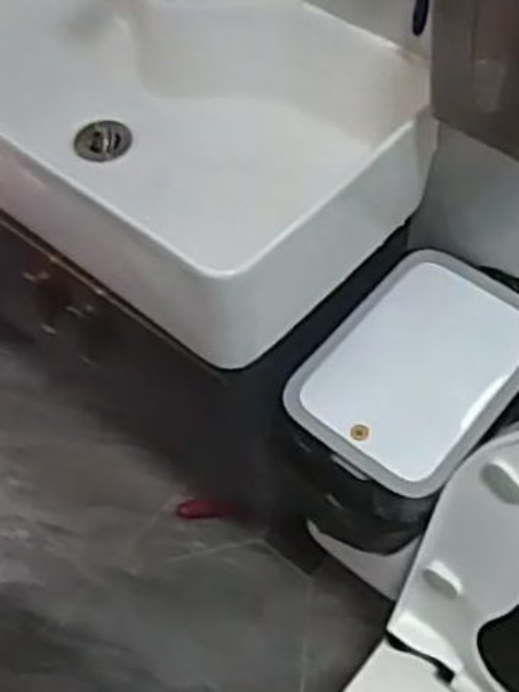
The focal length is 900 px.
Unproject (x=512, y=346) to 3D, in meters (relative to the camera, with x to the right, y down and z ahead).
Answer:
(0.245, 0.000, 0.861)

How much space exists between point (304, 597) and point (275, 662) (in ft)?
0.359

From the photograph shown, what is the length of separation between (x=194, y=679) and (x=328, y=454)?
2.065 ft

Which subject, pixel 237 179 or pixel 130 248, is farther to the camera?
pixel 237 179

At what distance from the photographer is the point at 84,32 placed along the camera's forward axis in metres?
0.957

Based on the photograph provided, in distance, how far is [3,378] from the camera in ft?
5.307

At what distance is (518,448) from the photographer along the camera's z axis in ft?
2.385

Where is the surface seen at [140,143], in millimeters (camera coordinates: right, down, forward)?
(-120, -206, 911)

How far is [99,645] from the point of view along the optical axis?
1354mm

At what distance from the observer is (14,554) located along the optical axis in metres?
1.441

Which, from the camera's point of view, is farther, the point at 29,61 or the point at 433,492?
the point at 29,61

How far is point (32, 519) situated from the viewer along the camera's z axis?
4.847 feet

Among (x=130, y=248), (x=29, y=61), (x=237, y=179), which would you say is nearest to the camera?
(x=130, y=248)

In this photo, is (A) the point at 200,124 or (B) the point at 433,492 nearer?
(B) the point at 433,492

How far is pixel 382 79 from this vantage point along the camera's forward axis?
805mm

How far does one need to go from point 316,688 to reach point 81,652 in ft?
1.135

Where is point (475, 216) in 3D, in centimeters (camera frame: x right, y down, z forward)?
(21.2, -12.7, 87.1)

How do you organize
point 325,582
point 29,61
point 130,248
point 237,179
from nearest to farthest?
point 130,248 → point 237,179 → point 29,61 → point 325,582

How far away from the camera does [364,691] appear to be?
39.44 inches

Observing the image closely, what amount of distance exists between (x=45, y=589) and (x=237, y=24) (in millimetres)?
913

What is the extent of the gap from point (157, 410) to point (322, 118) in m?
0.824

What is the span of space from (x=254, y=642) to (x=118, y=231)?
0.818 metres

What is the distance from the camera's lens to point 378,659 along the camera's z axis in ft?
3.337
